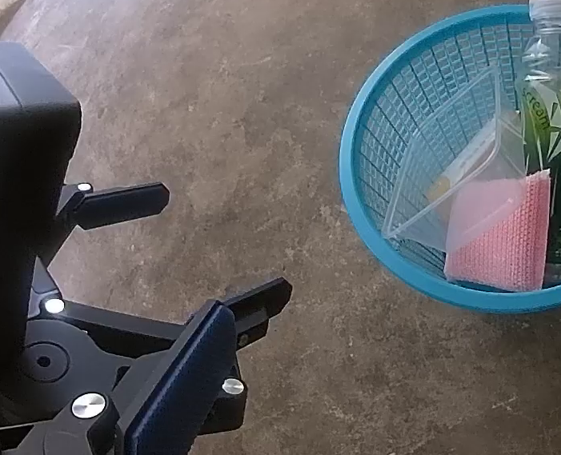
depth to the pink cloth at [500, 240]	303 millimetres
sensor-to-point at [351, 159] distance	359 millimetres
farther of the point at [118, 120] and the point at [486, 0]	the point at [118, 120]
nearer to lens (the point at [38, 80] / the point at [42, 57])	the point at [38, 80]
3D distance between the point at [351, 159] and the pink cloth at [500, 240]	124 millimetres
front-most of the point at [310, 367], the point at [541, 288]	the point at [541, 288]
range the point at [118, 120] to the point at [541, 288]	820 millimetres
